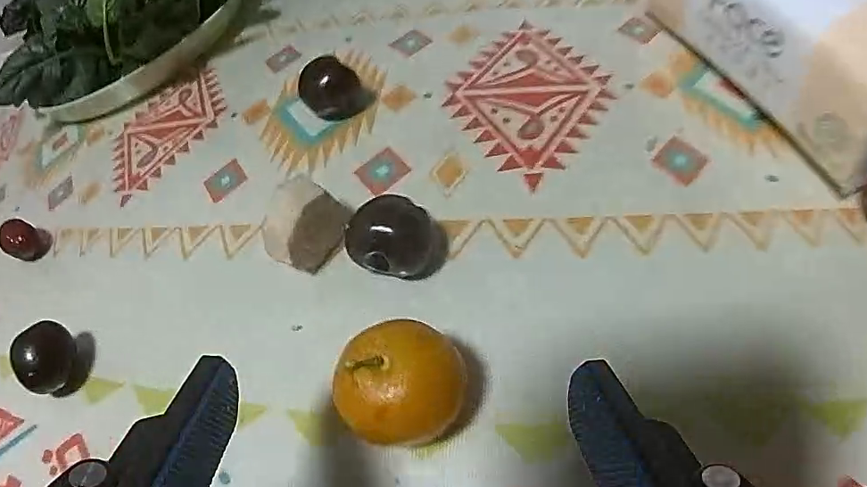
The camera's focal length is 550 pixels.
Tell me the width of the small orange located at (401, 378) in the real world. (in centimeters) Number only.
3.3
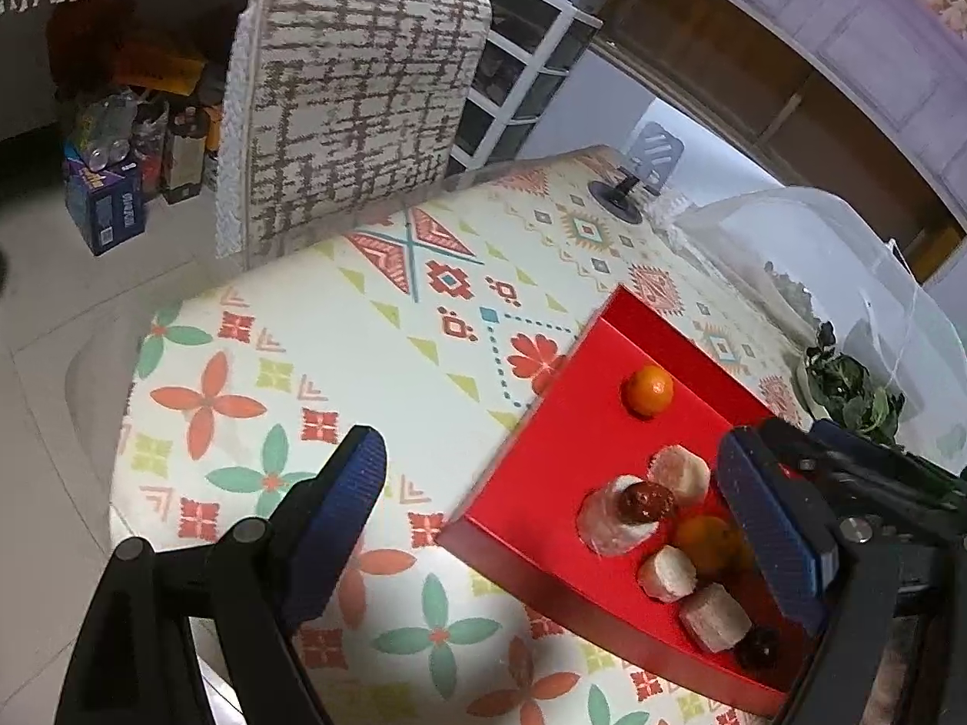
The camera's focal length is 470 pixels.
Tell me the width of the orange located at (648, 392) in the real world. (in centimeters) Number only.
3.5
